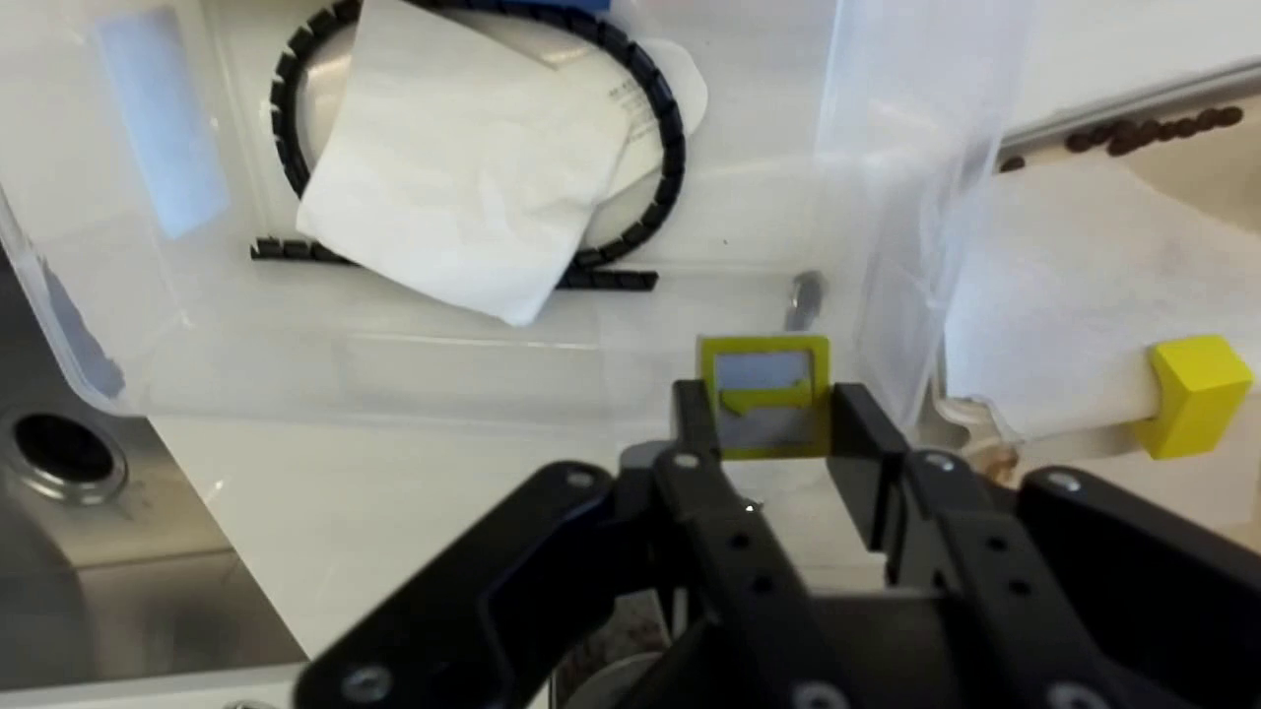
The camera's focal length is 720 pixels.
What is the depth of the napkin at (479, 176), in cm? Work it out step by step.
Real size ~ 12.2 cm
Opposite edges: (340, 112), (586, 226)
Size in pixels = sqrt((586 - 340)**2 + (226 - 112)**2) = 271 px
Depth = focal length * real size / size in pixels = 720 * 12.2 / 271 = 32.4 cm
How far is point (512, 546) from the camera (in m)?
0.10
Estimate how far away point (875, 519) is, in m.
0.14
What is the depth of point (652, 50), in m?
0.31
